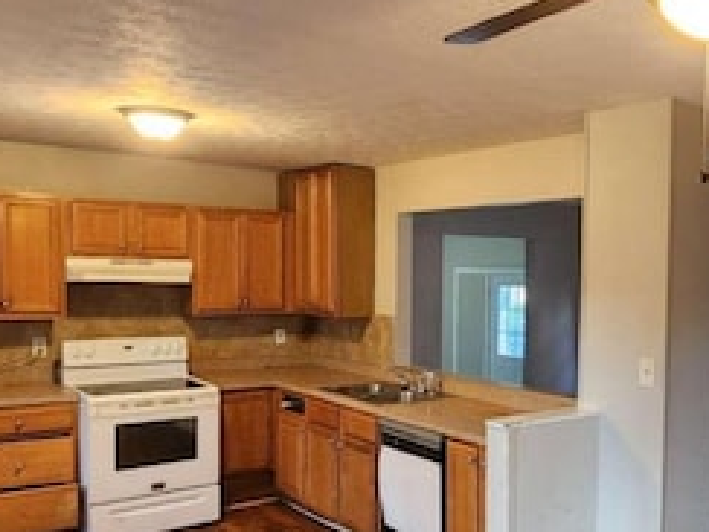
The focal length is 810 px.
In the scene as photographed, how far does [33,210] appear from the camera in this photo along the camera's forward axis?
502 cm

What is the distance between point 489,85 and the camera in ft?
10.1

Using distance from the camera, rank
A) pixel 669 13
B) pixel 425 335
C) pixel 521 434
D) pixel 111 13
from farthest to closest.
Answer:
pixel 425 335
pixel 521 434
pixel 111 13
pixel 669 13

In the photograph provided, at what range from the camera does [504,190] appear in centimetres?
437

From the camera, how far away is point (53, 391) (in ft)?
16.5

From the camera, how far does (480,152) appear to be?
4.55 meters

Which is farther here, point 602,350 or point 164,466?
point 164,466

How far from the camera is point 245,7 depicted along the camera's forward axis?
2363 mm

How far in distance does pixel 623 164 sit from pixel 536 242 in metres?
4.39

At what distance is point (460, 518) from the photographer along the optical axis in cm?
367

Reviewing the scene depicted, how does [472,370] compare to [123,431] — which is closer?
[123,431]

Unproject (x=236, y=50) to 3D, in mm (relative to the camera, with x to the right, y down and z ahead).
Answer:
(-350, -693, 2830)

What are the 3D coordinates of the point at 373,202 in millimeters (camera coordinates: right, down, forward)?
(164, -423, 5550)

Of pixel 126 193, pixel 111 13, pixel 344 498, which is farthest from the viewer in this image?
pixel 126 193

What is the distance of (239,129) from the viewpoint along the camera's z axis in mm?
4321

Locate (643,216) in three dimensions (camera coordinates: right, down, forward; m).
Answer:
(1.16, -0.20, 3.10)

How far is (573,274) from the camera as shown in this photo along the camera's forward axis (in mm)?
7413

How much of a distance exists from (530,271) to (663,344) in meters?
4.54

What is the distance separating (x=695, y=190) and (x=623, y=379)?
829 millimetres

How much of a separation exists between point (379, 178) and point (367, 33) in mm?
3020

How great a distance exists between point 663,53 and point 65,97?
8.24 feet

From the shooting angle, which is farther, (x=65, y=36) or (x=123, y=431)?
(x=123, y=431)

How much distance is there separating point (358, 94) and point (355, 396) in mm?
2034
